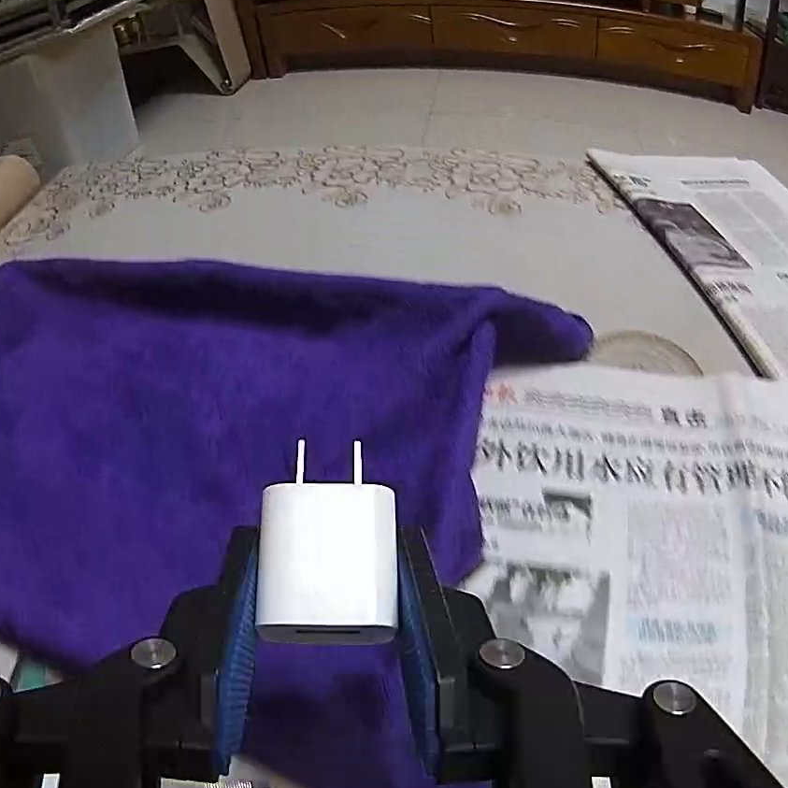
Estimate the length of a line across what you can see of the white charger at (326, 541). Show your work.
Real span: about 2.5 cm
Edge pixels: (259, 540), (396, 543)
Span in pixels = sqrt((396 - 259)^2 + (543 - 540)^2) = 137 px
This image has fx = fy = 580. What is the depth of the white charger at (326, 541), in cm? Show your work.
Depth = focal length * real span / span in pixels = 580 * 2.5 / 137 = 10.6 cm
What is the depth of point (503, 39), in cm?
157.2
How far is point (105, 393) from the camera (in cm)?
30.2
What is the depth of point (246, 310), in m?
0.315
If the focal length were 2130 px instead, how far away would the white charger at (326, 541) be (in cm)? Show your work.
Depth = focal length * real span / span in pixels = 2130 * 2.5 / 137 = 38.9 cm
